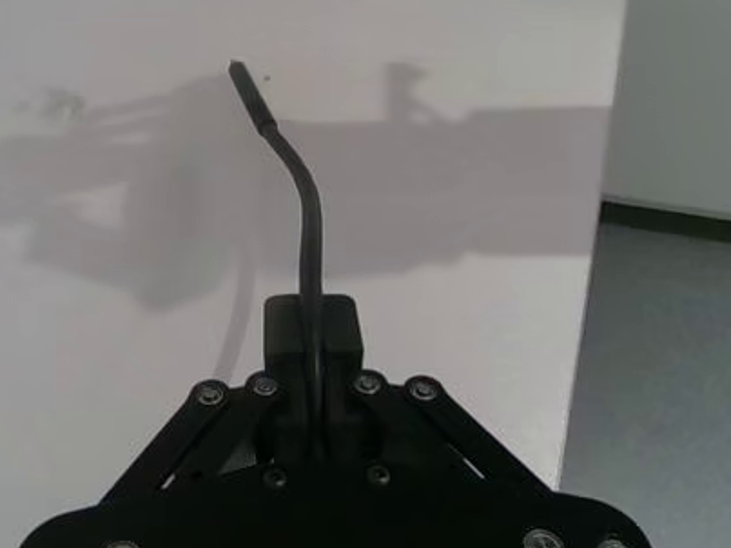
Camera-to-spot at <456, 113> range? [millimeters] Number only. 296
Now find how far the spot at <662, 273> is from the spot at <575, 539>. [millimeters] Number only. 1230
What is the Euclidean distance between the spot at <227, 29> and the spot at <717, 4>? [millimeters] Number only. 805
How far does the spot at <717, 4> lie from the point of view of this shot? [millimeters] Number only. 913
